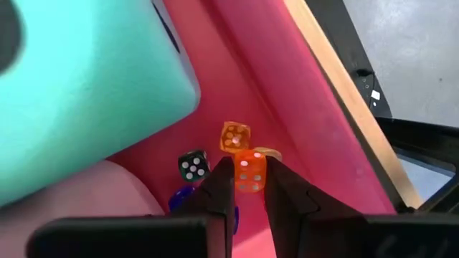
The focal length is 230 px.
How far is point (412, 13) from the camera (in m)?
0.948
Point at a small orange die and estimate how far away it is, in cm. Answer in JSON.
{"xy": [249, 158], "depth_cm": 9.7}
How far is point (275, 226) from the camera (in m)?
0.085
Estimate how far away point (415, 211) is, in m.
0.116
